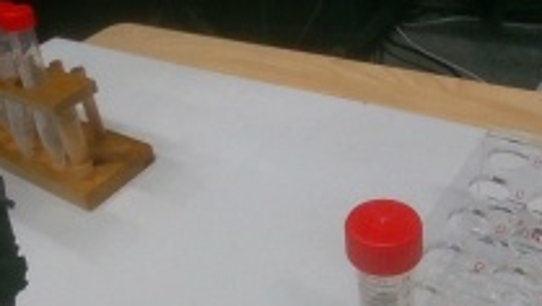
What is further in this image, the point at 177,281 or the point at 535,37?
the point at 535,37

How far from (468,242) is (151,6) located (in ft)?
5.31

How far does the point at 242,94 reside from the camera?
486mm

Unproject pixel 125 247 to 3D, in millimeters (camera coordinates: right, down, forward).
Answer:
(-91, 59, 346)

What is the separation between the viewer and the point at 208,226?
353mm

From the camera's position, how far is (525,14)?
1.97 m

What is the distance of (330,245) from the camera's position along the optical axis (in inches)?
12.96

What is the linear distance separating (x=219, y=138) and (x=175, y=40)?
0.26 meters

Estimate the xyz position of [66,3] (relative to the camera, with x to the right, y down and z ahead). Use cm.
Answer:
(-53.2, -38.7, 143.0)

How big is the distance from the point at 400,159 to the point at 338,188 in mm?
50

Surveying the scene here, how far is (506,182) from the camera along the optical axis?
9.97 inches

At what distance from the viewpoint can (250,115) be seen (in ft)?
1.50

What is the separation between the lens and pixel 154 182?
396 mm

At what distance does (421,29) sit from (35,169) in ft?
5.78

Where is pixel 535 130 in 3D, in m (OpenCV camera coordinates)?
(0.194, -0.016, 0.430)

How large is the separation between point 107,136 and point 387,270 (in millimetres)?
319

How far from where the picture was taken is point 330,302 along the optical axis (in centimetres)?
29.5

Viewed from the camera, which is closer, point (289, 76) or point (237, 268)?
point (237, 268)

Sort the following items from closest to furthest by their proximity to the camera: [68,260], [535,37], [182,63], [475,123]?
1. [68,260]
2. [475,123]
3. [182,63]
4. [535,37]

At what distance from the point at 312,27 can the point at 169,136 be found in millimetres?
1282

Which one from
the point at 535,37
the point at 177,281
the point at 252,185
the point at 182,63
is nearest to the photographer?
the point at 177,281

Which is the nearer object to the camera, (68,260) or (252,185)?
(68,260)

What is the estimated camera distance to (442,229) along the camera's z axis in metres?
0.23
